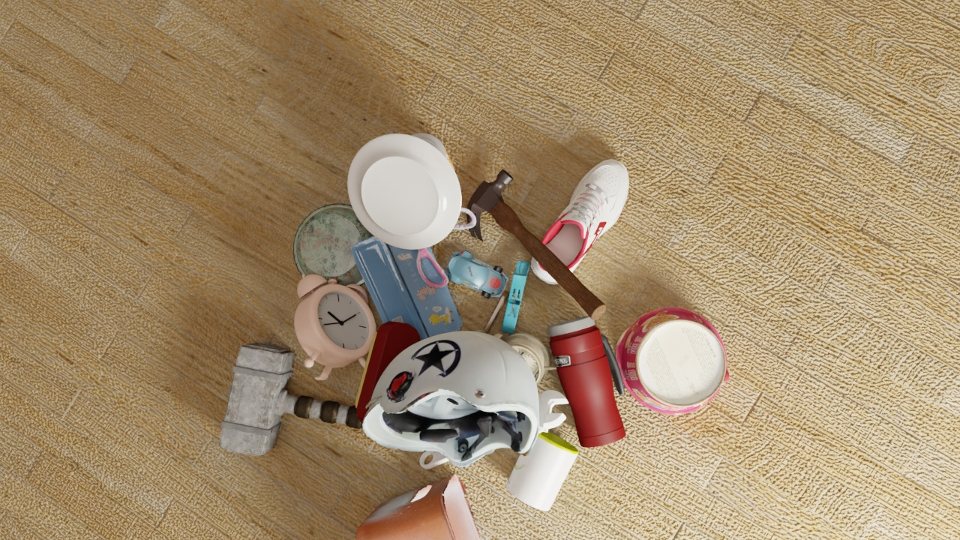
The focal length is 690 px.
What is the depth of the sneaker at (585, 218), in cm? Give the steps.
Opposite edges: (622, 163), (545, 282)
Physical size across the view ≈ 23.0 cm
Size in pixels = √((622 − 545)² + (282 − 163)²) = 142 px
Distance from the camera = focal length × physical size / size in pixels = 690 × 23.0 / 142 = 111.8 cm
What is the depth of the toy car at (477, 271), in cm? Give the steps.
Opposite edges: (449, 261), (505, 287)
Physical size across the view ≈ 10.6 cm
Size in pixels = √((505 − 449)² + (287 − 261)²) = 62 px
Distance from the camera = focal length × physical size / size in pixels = 690 × 10.6 / 62 = 118.0 cm
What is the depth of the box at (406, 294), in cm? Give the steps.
Opposite edges: (376, 238), (421, 338)
Physical size across the view ≈ 18.4 cm
Size in pixels = √((421 − 376)² + (338 − 238)²) = 110 px
Distance from the camera = focal length × physical size / size in pixels = 690 × 18.4 / 110 = 115.4 cm
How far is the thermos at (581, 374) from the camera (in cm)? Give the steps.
Opposite edges: (571, 320), (611, 443)
Physical size across the view ≈ 21.0 cm
Size in pixels = √((611 − 571)² + (443 − 320)²) = 129 px
Distance from the camera = focal length × physical size / size in pixels = 690 × 21.0 / 129 = 112.3 cm
